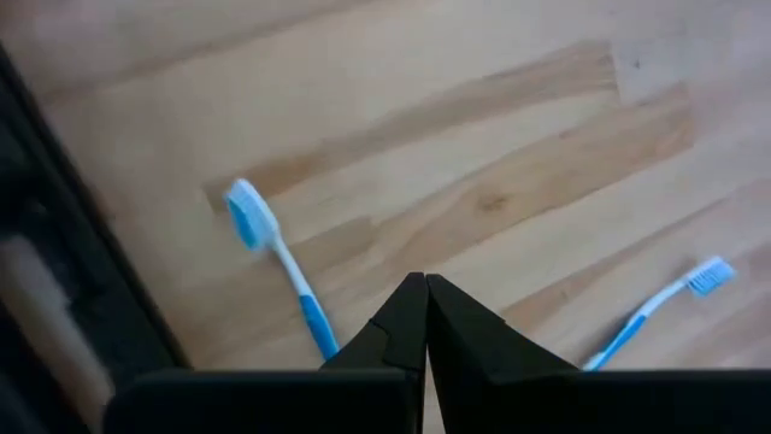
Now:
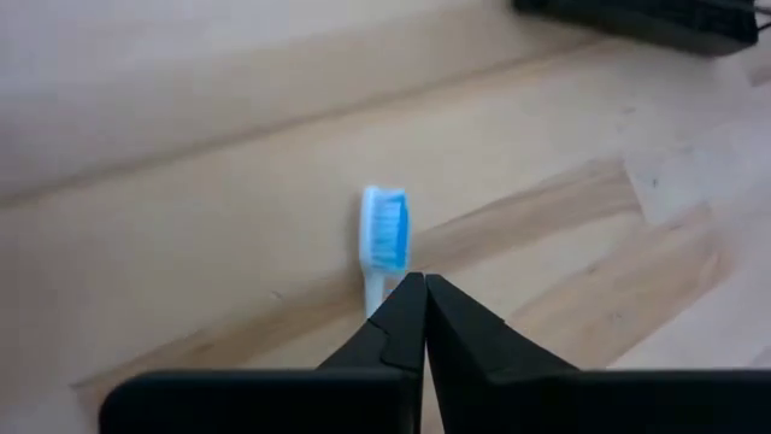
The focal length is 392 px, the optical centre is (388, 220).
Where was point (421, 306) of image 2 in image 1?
on the gripper
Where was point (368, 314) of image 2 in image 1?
[382, 157]
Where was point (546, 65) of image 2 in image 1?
out of view
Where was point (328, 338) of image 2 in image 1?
[354, 171]
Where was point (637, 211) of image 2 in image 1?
[613, 89]
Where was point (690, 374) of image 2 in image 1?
on the gripper
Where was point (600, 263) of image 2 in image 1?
[570, 131]
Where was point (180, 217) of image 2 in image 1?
[254, 84]
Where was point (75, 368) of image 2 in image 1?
[203, 178]
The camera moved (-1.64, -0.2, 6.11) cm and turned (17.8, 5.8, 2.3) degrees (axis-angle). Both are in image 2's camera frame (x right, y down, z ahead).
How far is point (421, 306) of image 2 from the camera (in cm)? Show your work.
Match in image 1: it moves with the camera, so can't triangulate
Estimated depth ≈ 8.3 cm
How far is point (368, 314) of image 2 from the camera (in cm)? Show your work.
Match in image 1: (382, 157)
Lens distortion: small
Without the rotation = (382, 157) rotated by (-17.8, -5.8, -2.3) degrees = (342, 281)
Disparity in y = 281 - 314 = -33 px
Pixels from centre = 281 - 220 = 61 px
Depth = (focal length × move down - pixels from centre × move ahead) / disparity = (392 × (-0.2) - 61 × 6.11) / (-33) = (-78.4 - 372.71) / (-33) = -451.11 / (-33) = 13.7 cm
